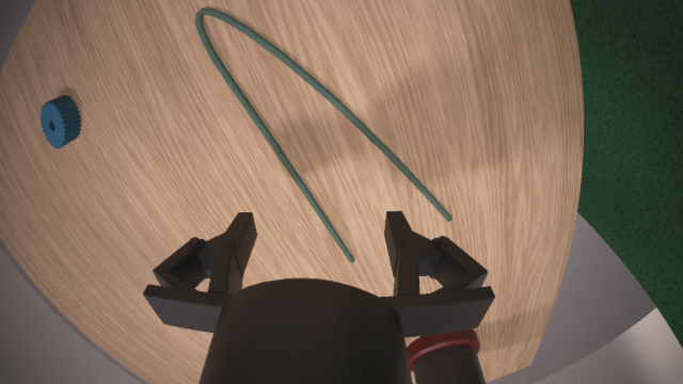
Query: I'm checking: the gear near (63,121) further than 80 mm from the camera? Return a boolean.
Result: true
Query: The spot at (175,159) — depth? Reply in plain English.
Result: The spot at (175,159) is at a depth of 165 mm.
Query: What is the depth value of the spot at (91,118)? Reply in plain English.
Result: The distance between the lens and the spot at (91,118) is 146 mm.
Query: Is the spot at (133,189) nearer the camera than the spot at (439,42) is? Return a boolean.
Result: false
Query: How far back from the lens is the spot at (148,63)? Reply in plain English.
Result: The spot at (148,63) lies at roughly 131 mm from the camera.
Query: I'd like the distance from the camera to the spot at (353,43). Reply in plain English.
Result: The spot at (353,43) sits 131 mm from the camera.
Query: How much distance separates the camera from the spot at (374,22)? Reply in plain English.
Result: The camera is separated from the spot at (374,22) by 125 mm.
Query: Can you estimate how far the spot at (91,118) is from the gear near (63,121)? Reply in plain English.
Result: As the crow flies, the gear near (63,121) to the spot at (91,118) is 24 mm.
